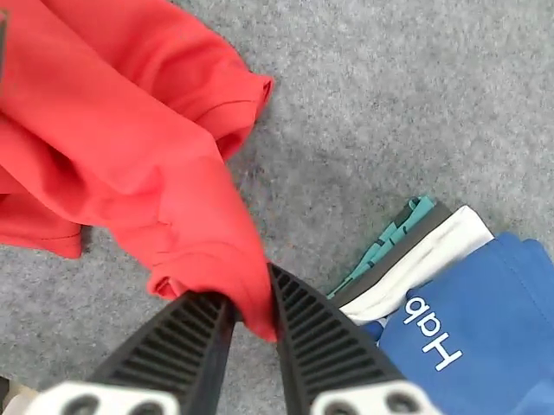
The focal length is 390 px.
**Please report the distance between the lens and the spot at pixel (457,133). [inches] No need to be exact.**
Around 13 in.

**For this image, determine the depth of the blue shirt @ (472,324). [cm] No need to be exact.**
Roughly 25 cm.

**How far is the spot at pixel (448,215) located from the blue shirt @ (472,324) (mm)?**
Best guess: 82 mm.

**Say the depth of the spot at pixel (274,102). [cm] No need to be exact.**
Close to 28 cm.

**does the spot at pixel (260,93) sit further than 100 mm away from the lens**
Yes

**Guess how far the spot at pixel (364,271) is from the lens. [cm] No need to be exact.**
Somewhere near 30 cm.

